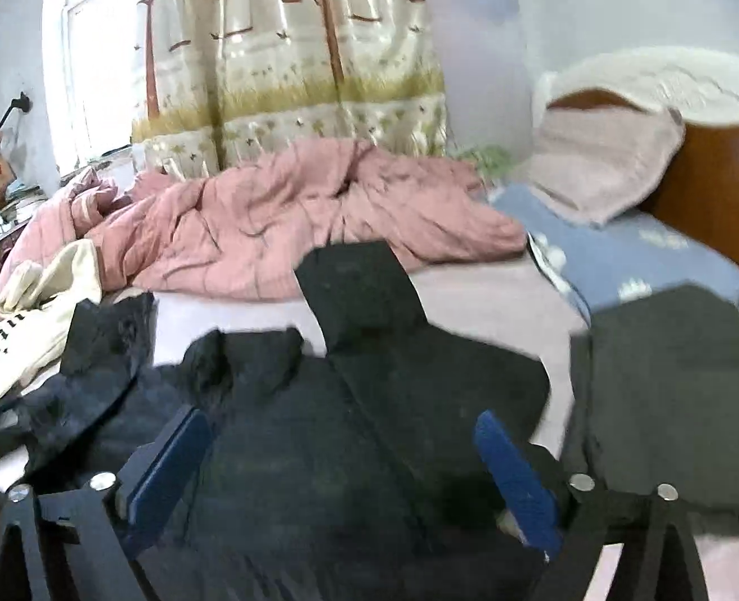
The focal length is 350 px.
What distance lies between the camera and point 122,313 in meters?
0.468

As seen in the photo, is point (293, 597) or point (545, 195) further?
point (545, 195)

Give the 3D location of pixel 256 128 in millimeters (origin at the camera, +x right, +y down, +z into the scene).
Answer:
(-386, -613, 1070)

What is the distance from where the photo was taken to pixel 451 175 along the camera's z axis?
1012 mm

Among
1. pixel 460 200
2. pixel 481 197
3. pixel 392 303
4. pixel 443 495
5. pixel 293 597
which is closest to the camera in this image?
pixel 293 597

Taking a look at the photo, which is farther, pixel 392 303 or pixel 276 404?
pixel 392 303

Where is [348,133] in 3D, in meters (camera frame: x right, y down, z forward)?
(-0.067, -0.599, 1.136)

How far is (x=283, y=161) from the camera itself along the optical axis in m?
0.732

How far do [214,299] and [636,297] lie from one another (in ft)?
2.279

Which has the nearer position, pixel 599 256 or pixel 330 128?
pixel 599 256

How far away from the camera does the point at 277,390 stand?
365 millimetres

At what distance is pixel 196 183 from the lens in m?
0.732

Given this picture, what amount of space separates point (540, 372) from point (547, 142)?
92.3 cm

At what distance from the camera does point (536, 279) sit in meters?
0.576

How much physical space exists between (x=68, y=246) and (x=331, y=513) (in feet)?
2.441

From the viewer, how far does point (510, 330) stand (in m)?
0.468

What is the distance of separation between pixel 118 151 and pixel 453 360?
1.589 meters

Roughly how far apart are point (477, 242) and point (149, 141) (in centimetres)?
118.4

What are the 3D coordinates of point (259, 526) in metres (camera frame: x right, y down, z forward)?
(-0.088, 0.187, 0.232)

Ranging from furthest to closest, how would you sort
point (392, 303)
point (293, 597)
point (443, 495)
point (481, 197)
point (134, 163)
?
point (134, 163)
point (481, 197)
point (392, 303)
point (443, 495)
point (293, 597)

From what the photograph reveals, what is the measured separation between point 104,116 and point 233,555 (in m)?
1.924

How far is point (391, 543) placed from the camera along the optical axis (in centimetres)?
21.8

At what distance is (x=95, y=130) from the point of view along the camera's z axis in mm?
1191
